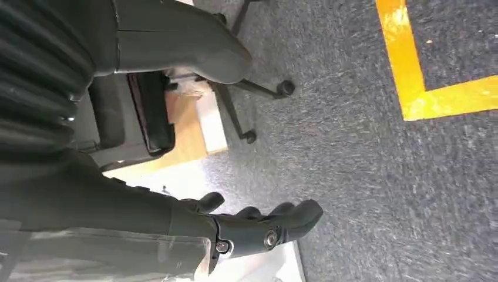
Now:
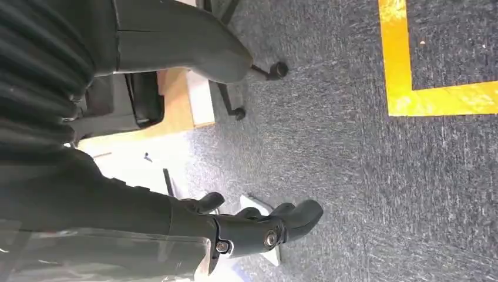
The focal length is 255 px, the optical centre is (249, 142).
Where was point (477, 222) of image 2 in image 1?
out of view
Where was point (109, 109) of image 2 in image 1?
[121, 140]
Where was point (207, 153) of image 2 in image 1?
[222, 180]
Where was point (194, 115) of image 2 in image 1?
[206, 143]
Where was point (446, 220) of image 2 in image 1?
[487, 229]
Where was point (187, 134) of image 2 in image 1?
[201, 163]
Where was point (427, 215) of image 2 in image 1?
[465, 225]
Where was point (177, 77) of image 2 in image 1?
[187, 106]
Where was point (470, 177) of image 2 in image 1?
out of view
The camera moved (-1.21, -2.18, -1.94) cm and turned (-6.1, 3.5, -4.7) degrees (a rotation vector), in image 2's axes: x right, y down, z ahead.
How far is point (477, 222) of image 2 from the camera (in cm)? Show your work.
Match in image 1: out of view, so can't triangulate
Estimated depth ≈ 58.7 cm
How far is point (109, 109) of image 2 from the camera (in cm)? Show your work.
Match in image 1: (121, 140)
Lens distortion: small
Without the rotation = (121, 140) rotated by (6.1, -3.5, 4.7) degrees = (101, 101)
Disparity in x = 101 - 109 = -8 px, too small to triangulate
Estimated depth ≈ 74.9 cm
